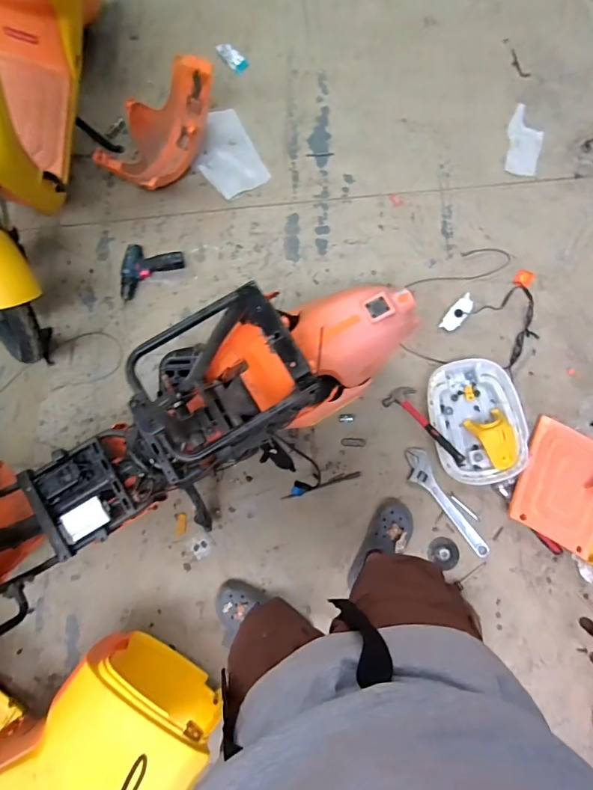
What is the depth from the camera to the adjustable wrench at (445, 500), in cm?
124.8
